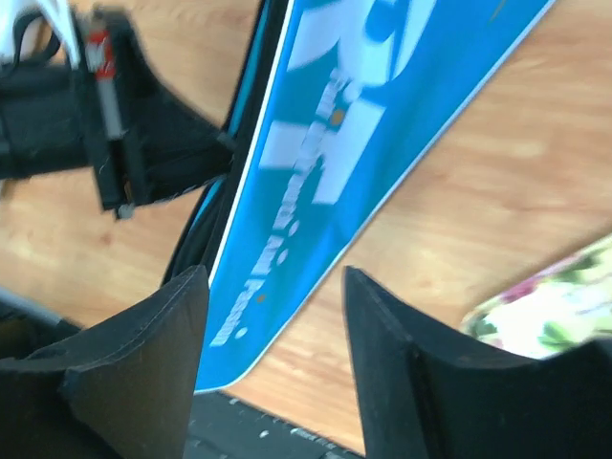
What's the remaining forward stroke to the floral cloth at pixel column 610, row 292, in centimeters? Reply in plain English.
7.1 centimeters along the approach axis.
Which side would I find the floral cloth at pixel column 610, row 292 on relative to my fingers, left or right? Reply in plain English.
For the floral cloth at pixel column 610, row 292, it's right.
